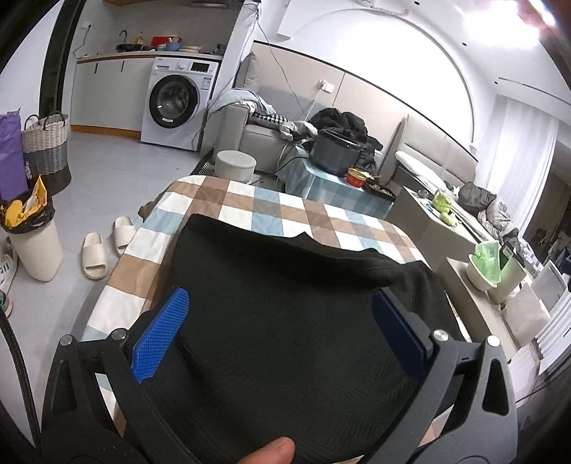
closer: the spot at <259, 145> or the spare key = no spare key visible
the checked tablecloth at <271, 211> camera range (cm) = 55
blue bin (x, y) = blue bin not visible
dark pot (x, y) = <335, 157>
